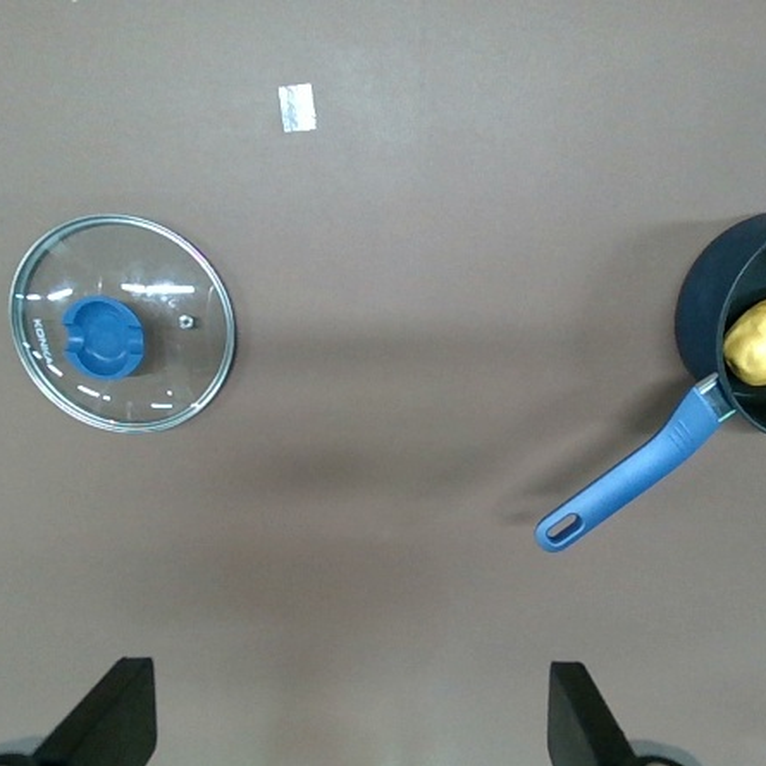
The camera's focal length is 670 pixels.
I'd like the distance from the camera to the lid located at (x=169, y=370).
53.1 centimetres.
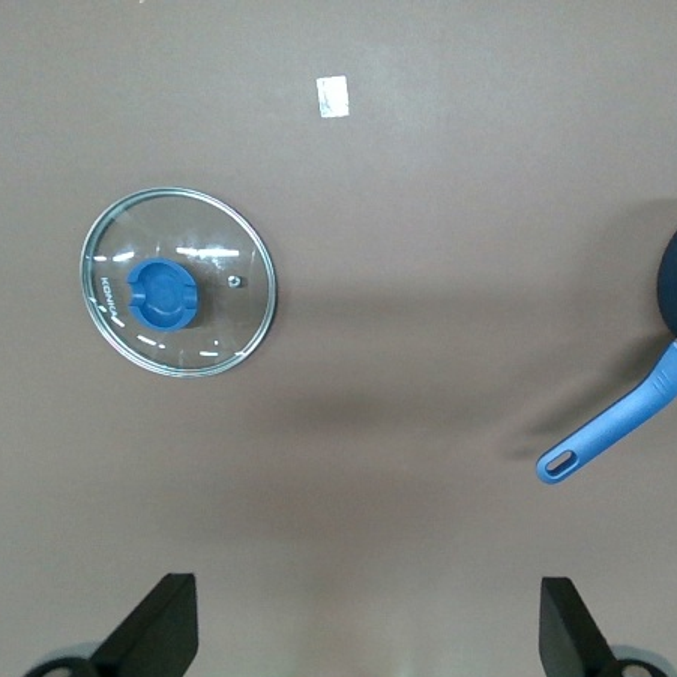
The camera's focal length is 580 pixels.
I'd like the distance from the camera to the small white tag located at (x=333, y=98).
48.3 centimetres.
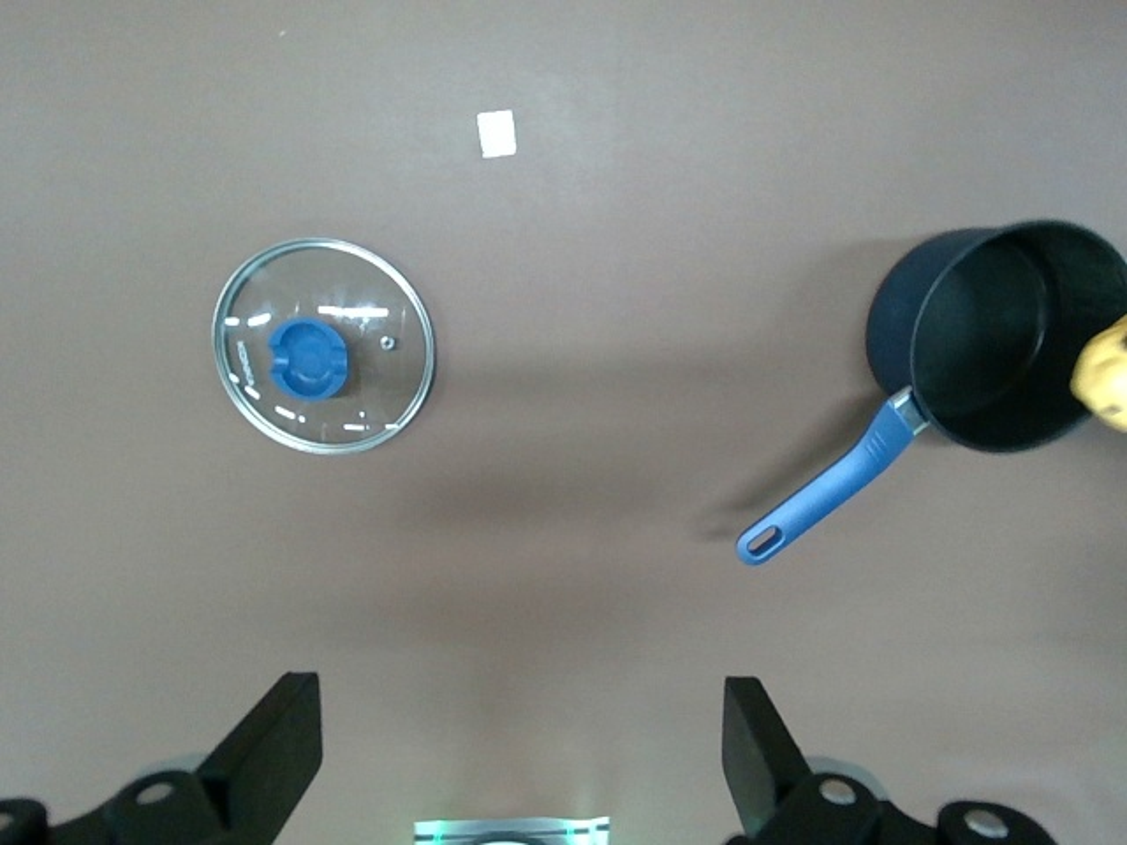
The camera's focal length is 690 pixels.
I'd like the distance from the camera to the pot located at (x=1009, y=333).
56.6 centimetres.
